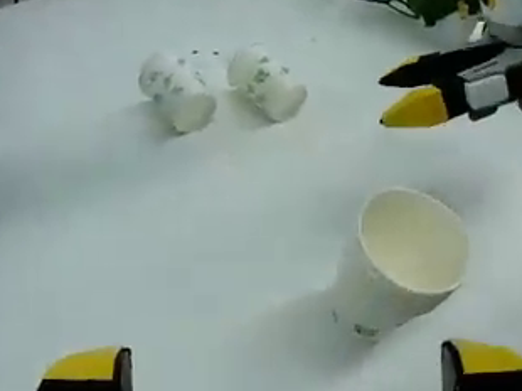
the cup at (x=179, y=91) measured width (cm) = 6
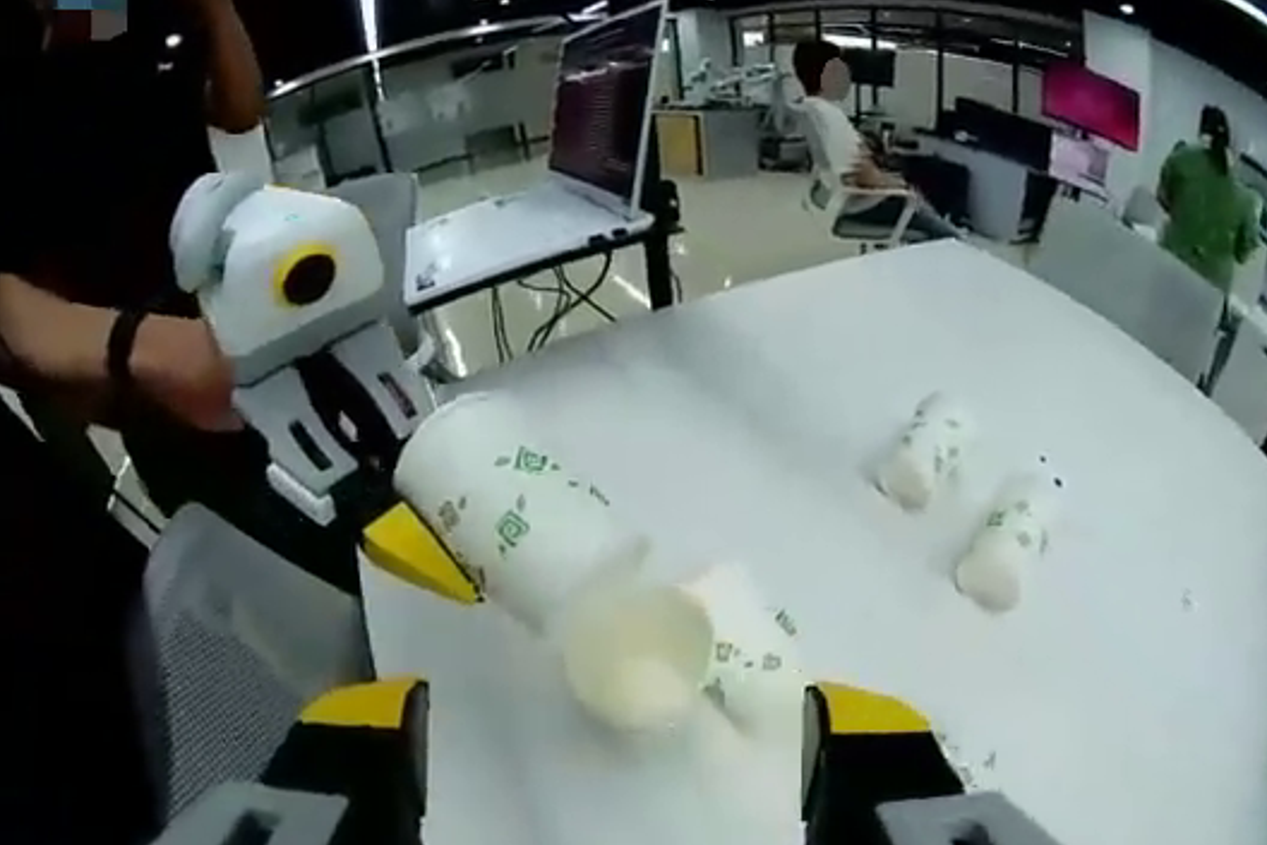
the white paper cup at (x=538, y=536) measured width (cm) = 5
